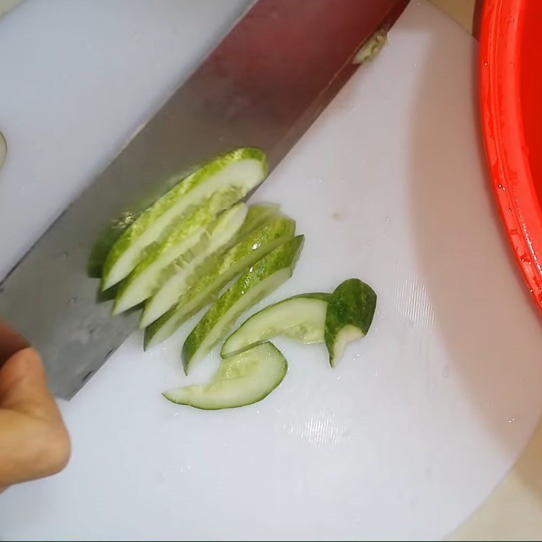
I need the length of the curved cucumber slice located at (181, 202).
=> Around 7.8 cm, longest side.
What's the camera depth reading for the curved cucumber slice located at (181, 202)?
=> 36.9 cm.
